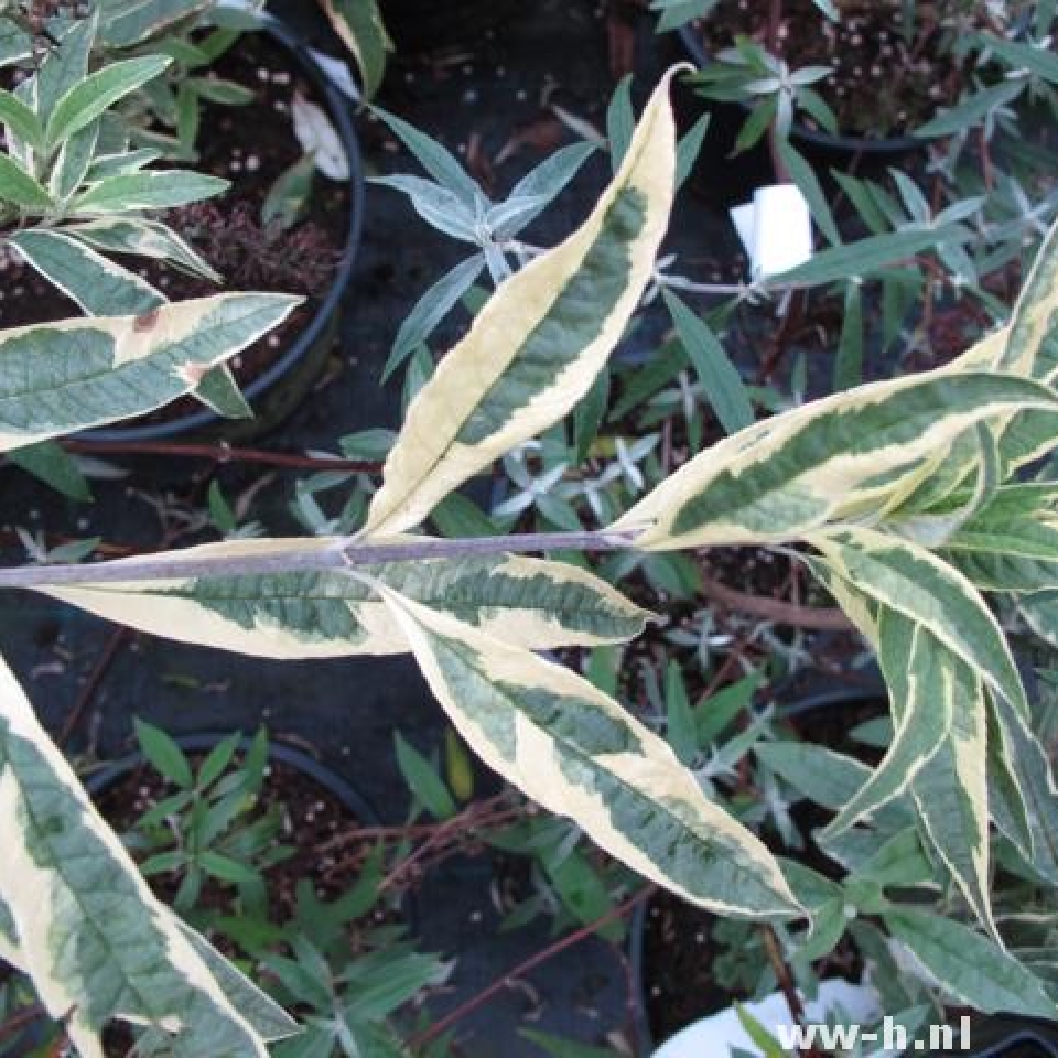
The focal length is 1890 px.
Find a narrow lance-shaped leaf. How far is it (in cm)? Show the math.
Pixel: (355, 609)
Edge pixels: (47, 591), (642, 613)
Size in pixels = sqrt((642 - 47)^2 + (613 - 591)^2) = 595 px
Real size ≈ 13.9 cm
Distance = focal length * real size / size in pixels = 1890 * 13.9 / 595 = 44.2 cm
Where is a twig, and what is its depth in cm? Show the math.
Pixel: (221, 455)
Edge pixels: (62, 444), (380, 466)
Size in pixels = sqrt((380 - 62)^2 + (466 - 444)^2) = 319 px
Real size ≈ 9.7 cm
Distance = focal length * real size / size in pixels = 1890 * 9.7 / 319 = 57.5 cm
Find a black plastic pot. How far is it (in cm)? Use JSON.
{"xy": [287, 366], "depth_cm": 65.0}
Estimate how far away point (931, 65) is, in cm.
69.3
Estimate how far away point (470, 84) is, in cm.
75.2
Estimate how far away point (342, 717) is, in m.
0.721
